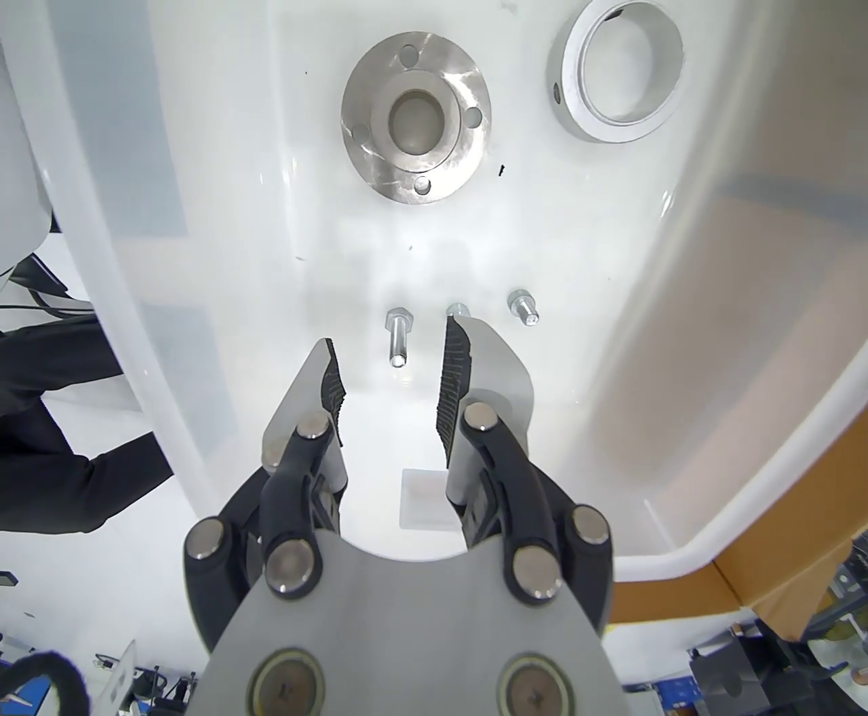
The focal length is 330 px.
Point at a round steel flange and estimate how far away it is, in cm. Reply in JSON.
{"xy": [416, 132], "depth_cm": 11.1}
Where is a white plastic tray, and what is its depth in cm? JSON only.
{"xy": [136, 270], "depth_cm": 6.7}
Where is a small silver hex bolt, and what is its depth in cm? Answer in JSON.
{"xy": [399, 337], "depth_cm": 16.5}
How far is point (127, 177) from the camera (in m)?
0.137
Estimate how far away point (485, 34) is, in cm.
11.0
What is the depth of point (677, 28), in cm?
9.7
